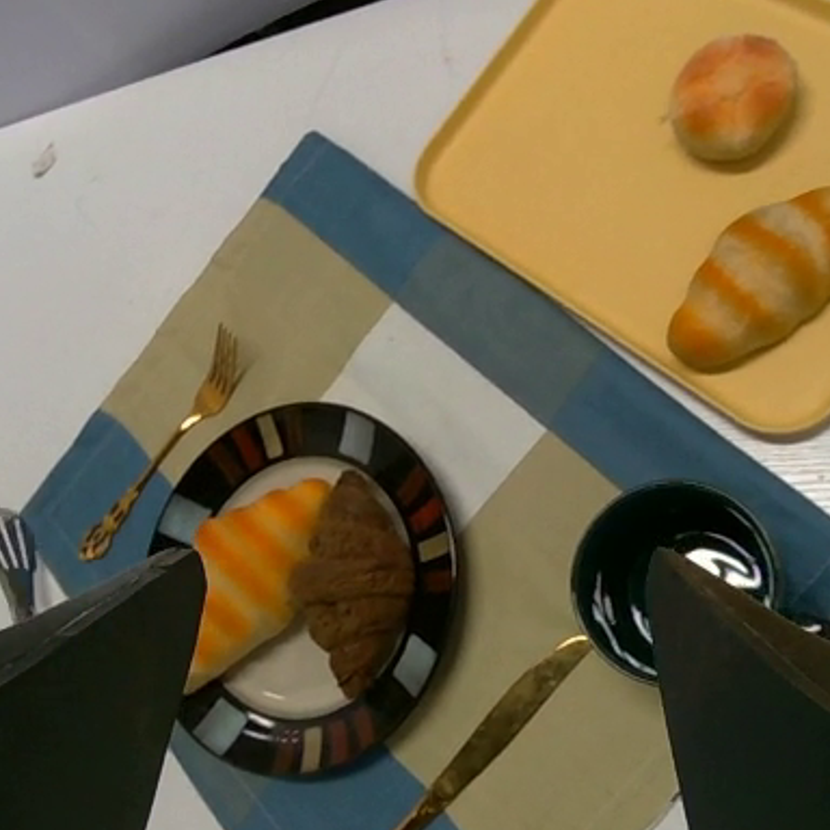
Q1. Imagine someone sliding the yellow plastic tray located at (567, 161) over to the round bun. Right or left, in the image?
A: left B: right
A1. B: right

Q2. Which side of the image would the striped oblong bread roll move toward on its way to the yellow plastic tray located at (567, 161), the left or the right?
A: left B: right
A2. A: left

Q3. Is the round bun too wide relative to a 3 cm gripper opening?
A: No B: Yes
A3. B: Yes

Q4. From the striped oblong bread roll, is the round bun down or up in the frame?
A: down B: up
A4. B: up

